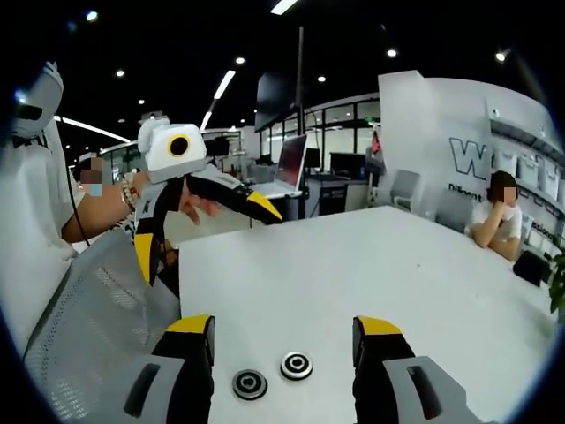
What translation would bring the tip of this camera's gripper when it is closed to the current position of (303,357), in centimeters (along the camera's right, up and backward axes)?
(2.1, -11.2, -8.0)

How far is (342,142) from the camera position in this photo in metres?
3.63

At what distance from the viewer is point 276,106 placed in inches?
23.49

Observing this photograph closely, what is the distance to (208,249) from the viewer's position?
0.52 meters

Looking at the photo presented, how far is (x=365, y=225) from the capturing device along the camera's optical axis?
2.403 feet

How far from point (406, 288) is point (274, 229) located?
48.4cm

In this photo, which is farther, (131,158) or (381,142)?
(131,158)

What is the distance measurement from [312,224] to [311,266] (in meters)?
0.30

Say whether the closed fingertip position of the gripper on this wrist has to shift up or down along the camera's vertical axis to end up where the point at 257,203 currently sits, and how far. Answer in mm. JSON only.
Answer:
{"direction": "up", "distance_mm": 89}

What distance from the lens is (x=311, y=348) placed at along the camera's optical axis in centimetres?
23.7

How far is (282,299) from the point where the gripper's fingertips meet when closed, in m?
0.23

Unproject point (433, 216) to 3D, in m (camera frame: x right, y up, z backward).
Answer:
(1.897, 0.130, -1.827)

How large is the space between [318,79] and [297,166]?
3.05 metres

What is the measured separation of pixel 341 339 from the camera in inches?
9.78

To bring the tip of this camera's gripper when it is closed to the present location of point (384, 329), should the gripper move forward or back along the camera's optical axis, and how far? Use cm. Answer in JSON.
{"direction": "back", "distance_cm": 4.4}

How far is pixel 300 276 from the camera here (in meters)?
0.41

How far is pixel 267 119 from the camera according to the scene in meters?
0.71

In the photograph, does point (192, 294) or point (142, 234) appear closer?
point (142, 234)

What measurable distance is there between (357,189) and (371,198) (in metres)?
0.26

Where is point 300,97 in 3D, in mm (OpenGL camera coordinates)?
(49, 386, -459)

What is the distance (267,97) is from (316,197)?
1652mm

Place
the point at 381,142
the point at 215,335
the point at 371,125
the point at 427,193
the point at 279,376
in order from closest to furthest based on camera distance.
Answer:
the point at 279,376 → the point at 215,335 → the point at 427,193 → the point at 381,142 → the point at 371,125

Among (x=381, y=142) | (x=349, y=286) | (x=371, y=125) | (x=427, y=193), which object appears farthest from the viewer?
(x=371, y=125)

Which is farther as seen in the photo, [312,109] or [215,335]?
[312,109]

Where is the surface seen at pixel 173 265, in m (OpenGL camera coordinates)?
(-0.505, -0.175, -0.733)

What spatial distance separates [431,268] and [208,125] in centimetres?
618.4

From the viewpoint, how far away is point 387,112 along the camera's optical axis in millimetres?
1972
